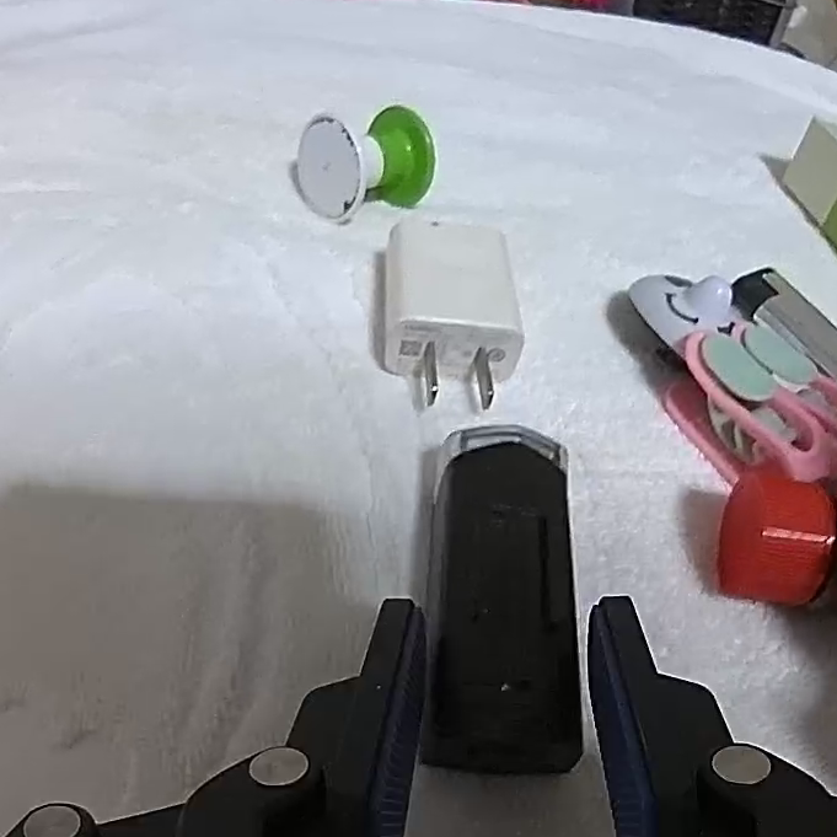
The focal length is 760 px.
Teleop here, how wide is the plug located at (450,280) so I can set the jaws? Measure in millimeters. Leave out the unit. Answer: 33
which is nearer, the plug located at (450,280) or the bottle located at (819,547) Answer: bottle
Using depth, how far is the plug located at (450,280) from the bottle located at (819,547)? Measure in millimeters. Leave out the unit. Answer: 107
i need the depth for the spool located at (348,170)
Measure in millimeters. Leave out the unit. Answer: 211
